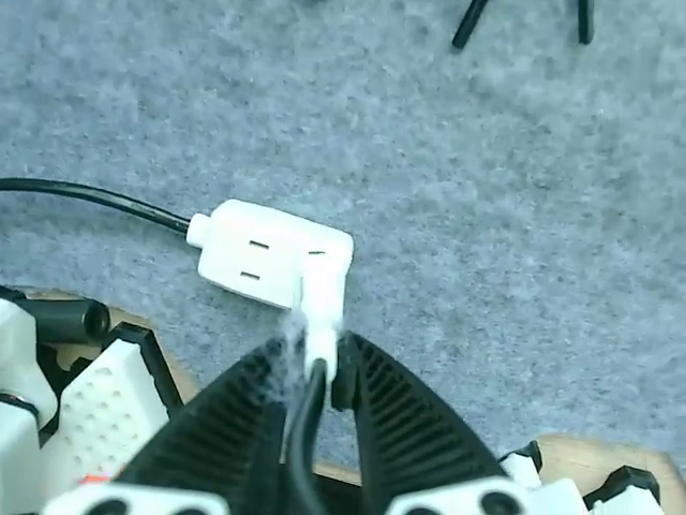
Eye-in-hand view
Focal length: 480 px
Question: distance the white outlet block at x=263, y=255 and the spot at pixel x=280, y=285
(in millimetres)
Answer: 12 mm

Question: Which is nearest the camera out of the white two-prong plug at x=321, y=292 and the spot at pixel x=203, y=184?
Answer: the white two-prong plug at x=321, y=292

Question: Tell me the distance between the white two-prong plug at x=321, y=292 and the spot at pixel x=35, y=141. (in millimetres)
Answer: 123 mm

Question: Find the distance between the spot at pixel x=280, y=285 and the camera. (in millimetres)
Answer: 164 mm

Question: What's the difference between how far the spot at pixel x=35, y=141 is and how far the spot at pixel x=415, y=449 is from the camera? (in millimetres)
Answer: 84 mm

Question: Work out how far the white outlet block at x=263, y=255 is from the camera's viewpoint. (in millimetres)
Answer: 161 mm

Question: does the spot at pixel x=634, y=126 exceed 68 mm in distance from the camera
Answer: yes

